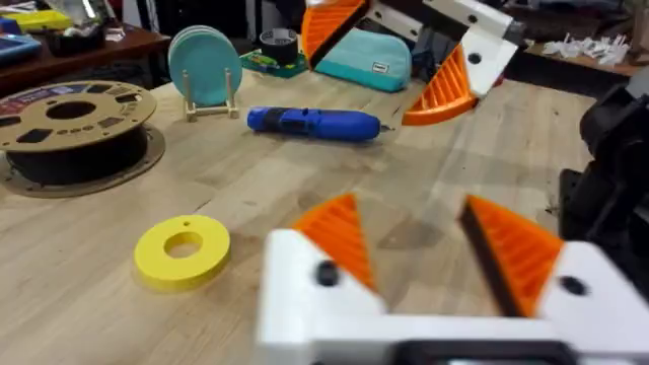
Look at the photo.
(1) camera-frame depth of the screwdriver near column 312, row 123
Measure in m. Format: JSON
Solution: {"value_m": 0.556}
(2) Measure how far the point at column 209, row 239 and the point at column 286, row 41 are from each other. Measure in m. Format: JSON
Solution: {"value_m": 0.582}
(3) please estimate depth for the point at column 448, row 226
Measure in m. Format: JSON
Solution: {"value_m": 0.432}
